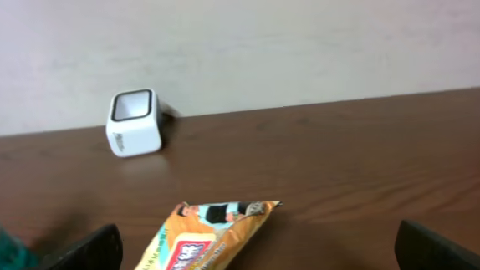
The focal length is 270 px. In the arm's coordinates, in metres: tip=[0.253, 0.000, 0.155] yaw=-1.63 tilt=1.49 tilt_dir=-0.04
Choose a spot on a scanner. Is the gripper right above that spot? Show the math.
Scanner: pixel (133, 123)
Spot straight below the gripper: below the image
Error right in the image ≈ -0.222 m
Error up in the image ≈ 0.355 m
Image right, in the arm's axes = (cos(yaw), sin(yaw)) = (cos(-1.63), sin(-1.63)) = (-0.059, -0.998)
Image up, in the arm's axes = (-sin(yaw), cos(yaw)) = (0.998, -0.059)
Move = error right × image right + error up × image up = -0.222 × (-0.059, -0.998) + 0.355 × (0.998, -0.059) = (0.367, 0.201) m
Goal = tip + move = (0.253, 0.000) + (0.367, 0.201) = (0.620, 0.201) m
Length of the move = √(0.367² + 0.201²) = 0.418 m
Lined up (within 0.02 m)? 0.418 ≥ 0.02, so no
